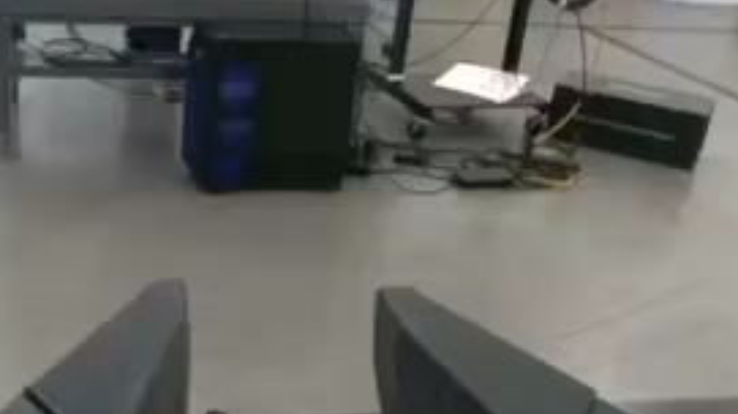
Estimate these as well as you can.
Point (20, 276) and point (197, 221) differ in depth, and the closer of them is point (20, 276).
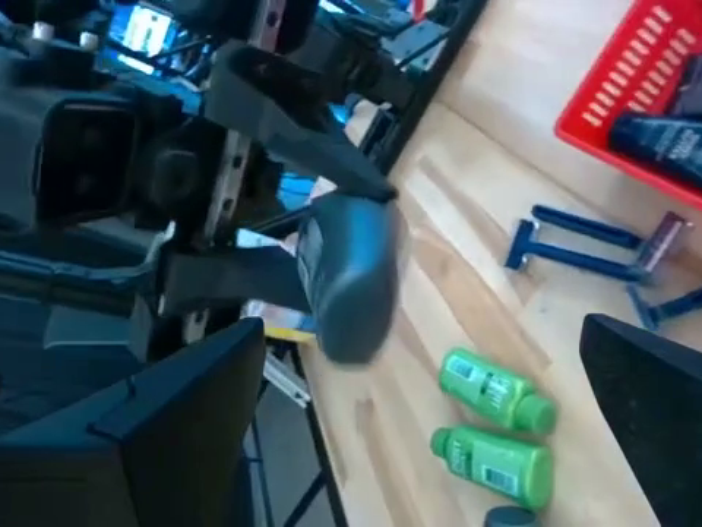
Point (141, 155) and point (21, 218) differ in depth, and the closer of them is point (21, 218).
